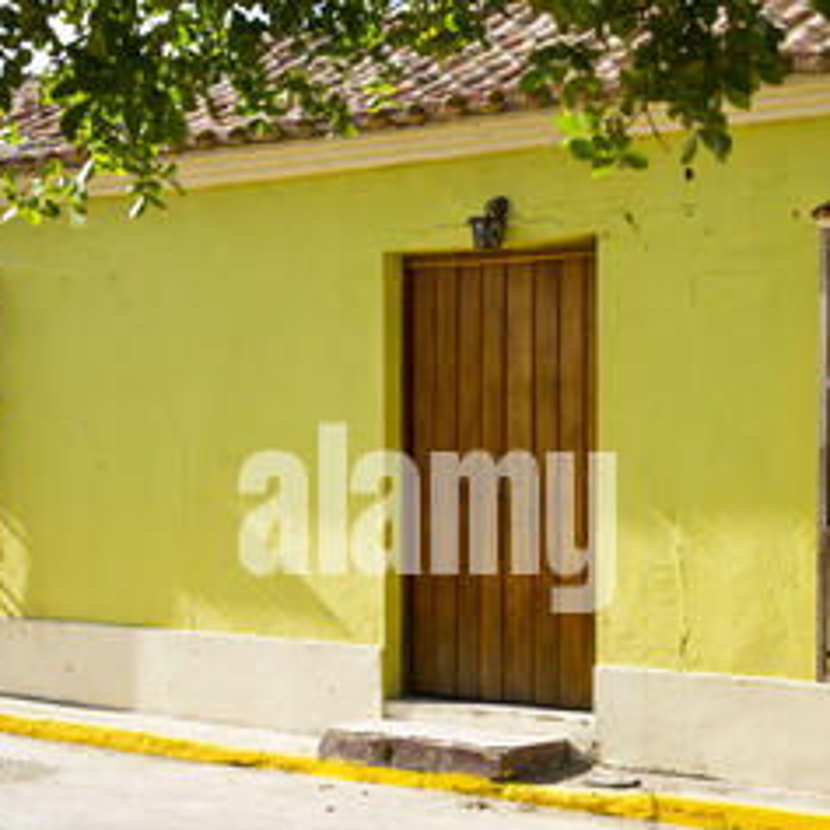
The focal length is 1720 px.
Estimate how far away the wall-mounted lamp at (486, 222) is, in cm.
868.8
